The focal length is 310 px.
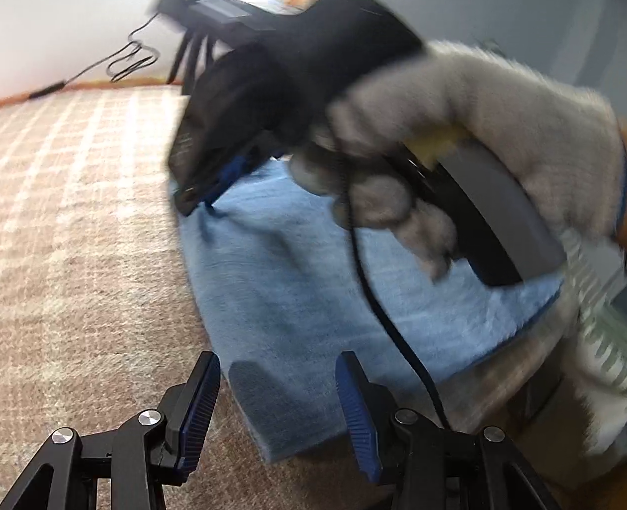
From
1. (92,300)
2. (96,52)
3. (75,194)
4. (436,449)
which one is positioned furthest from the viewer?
(96,52)

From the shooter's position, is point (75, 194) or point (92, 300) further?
point (75, 194)

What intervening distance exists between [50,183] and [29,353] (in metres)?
0.172

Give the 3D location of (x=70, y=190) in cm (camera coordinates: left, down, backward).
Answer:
(20.6, -6.2, -20.1)

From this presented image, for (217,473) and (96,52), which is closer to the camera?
(217,473)

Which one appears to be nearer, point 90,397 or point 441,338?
point 90,397

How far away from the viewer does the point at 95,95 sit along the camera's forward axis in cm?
35.2

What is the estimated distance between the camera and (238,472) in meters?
0.116

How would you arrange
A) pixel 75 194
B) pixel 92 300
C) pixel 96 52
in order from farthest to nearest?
pixel 96 52 → pixel 75 194 → pixel 92 300

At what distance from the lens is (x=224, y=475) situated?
0.112 metres

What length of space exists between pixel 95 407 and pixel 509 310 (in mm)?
347

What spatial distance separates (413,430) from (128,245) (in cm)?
20.2

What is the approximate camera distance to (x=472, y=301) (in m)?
0.256

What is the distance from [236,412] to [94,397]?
75 mm

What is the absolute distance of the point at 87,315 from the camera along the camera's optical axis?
13.9cm

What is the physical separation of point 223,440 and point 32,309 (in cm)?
13.9

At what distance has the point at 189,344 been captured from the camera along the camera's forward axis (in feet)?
0.508

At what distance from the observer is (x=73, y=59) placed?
0.331m

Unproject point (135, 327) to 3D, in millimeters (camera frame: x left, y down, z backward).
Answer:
(99, 40, -149)

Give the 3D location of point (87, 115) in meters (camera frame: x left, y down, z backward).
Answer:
(0.294, -0.198, -0.298)

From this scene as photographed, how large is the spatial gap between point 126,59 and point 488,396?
26.74 inches

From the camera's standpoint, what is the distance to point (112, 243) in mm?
182

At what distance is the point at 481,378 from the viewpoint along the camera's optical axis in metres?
0.209
